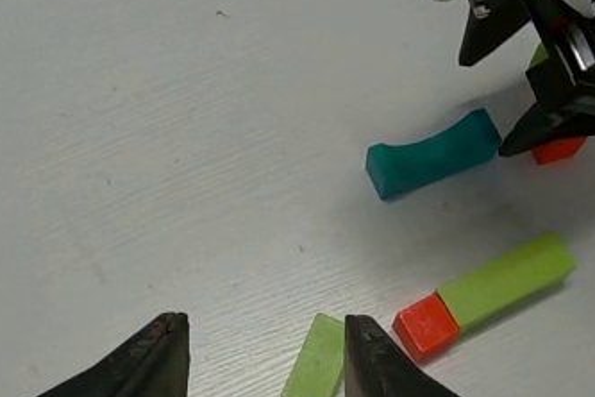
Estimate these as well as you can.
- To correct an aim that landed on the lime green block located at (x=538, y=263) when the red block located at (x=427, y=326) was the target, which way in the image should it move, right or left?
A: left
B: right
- A: left
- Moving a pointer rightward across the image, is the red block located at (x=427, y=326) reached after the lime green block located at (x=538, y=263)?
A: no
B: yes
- A: no
